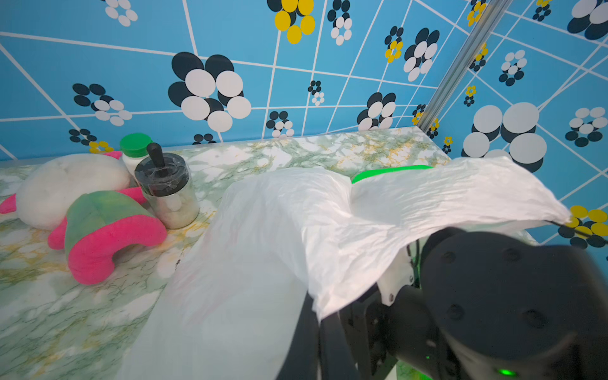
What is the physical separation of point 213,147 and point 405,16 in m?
0.55

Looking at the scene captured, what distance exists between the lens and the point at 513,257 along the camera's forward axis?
0.10 meters

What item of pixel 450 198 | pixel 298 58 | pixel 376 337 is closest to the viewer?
pixel 450 198

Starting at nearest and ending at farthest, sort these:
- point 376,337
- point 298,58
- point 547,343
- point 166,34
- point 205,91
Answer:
point 547,343 → point 376,337 → point 166,34 → point 205,91 → point 298,58

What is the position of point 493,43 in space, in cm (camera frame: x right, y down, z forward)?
(50.5, -35.5, 61.1)

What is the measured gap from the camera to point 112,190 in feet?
1.06

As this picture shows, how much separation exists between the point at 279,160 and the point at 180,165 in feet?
0.78

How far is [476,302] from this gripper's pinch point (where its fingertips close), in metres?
0.07

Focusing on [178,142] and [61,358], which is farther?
[178,142]

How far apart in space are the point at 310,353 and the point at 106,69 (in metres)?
0.53

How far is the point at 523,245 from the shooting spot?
102mm

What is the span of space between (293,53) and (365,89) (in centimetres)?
24.3

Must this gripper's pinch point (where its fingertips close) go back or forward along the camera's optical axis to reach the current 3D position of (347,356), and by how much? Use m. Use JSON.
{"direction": "back", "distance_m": 0.034}

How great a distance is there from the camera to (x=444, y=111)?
30.15 inches

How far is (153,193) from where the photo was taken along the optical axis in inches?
11.74

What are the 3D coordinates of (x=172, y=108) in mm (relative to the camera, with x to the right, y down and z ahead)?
(-309, -135, 453)

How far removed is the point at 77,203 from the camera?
286 mm

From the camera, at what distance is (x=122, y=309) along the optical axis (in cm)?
28.3

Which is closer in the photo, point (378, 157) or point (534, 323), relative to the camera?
point (534, 323)

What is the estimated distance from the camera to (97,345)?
0.26 m

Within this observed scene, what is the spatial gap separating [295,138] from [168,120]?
297 millimetres

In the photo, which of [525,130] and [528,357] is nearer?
[528,357]

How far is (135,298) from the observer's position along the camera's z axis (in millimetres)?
293

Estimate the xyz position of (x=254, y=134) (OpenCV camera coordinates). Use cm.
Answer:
(-17.0, -10.6, 57.4)

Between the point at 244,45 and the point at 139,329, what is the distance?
46.5 centimetres

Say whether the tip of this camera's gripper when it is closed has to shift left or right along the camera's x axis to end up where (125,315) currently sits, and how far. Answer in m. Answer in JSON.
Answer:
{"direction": "left", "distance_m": 0.251}

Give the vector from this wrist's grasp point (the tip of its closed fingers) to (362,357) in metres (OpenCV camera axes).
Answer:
(0.037, 0.084, 0.074)
